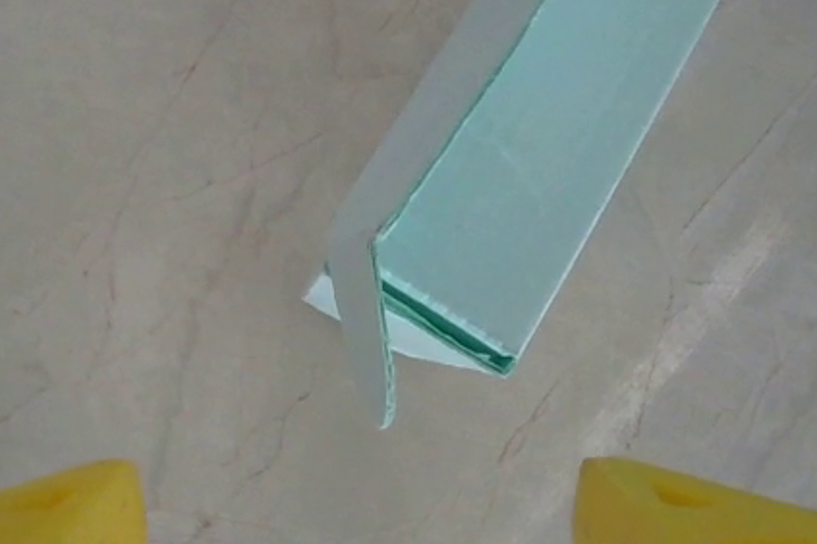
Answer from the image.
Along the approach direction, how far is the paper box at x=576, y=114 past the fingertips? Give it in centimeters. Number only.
7.5
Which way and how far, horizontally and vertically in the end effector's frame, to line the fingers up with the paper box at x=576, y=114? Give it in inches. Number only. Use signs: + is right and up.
[1.7, 0.9]
